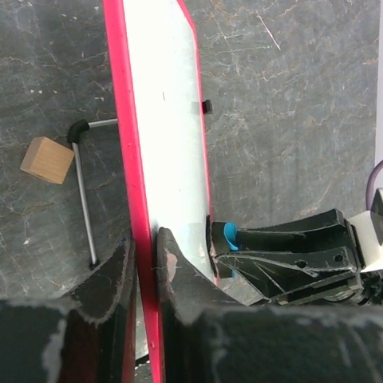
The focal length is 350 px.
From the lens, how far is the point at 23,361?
2.9cm

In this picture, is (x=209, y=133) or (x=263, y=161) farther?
(x=263, y=161)

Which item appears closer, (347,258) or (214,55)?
(347,258)

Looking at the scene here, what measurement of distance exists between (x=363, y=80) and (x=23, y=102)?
2.141 feet

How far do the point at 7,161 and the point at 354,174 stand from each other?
2.117 ft

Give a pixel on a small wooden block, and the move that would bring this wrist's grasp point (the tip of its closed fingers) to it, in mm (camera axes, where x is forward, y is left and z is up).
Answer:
(46, 159), offset (119, 97, 45)

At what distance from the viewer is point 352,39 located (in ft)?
2.17

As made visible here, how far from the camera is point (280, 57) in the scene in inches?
20.41

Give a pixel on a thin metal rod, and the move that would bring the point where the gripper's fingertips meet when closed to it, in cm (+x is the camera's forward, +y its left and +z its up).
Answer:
(82, 196), offset (17.3, 8.5, 1.4)

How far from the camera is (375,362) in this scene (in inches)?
1.29

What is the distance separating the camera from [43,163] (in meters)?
0.27

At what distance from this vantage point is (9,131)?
27.2 centimetres

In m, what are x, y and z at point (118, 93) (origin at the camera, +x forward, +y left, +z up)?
(0.116, 0.025, 0.034)

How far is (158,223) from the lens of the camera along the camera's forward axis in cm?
13.9

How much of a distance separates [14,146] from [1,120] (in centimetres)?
2.3

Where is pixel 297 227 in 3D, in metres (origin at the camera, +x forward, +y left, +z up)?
(0.368, -0.107, -0.036)

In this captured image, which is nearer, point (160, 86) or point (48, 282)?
point (160, 86)

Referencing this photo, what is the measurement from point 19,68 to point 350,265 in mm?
332

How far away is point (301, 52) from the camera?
55.3 centimetres
